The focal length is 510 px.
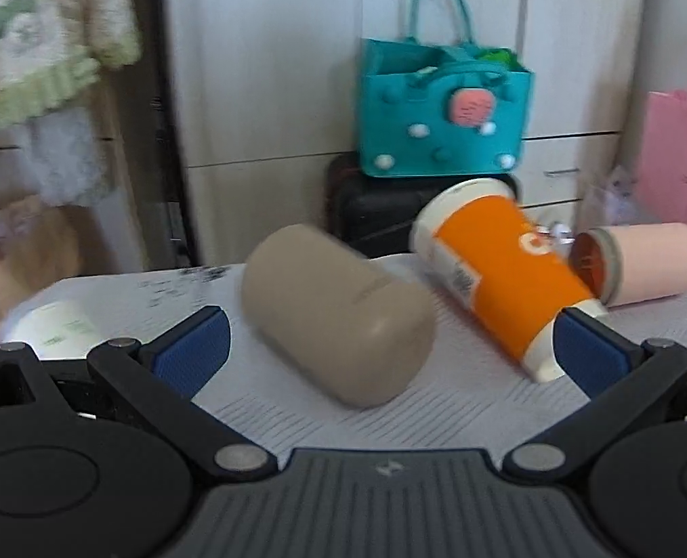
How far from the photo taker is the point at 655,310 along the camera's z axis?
0.350m

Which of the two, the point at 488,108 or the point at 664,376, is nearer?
the point at 664,376

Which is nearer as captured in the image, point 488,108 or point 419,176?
point 488,108

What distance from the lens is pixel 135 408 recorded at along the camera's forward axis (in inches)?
3.02

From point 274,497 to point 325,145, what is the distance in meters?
0.964

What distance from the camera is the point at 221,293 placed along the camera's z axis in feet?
1.215

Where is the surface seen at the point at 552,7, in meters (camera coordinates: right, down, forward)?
(0.436, -0.558, 0.882)

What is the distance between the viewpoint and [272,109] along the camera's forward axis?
3.003ft

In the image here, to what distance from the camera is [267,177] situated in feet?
3.262

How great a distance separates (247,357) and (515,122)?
680mm

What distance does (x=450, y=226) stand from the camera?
0.335m

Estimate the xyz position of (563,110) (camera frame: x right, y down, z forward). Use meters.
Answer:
(0.504, -0.376, 1.037)

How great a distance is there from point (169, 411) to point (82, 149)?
0.967 metres

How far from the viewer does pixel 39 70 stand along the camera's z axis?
52.2cm

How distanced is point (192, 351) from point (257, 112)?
34.11 inches

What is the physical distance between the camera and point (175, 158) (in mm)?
998

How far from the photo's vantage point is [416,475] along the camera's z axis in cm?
6.1

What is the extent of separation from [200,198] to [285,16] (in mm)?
399

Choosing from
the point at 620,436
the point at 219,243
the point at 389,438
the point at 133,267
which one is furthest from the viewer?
the point at 133,267

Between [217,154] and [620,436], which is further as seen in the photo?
[217,154]

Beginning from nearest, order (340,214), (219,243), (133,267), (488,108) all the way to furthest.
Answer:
(488,108), (340,214), (219,243), (133,267)

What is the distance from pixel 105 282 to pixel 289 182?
67.1 centimetres

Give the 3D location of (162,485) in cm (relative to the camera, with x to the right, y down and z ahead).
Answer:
(-2.3, 2.7, 5.8)
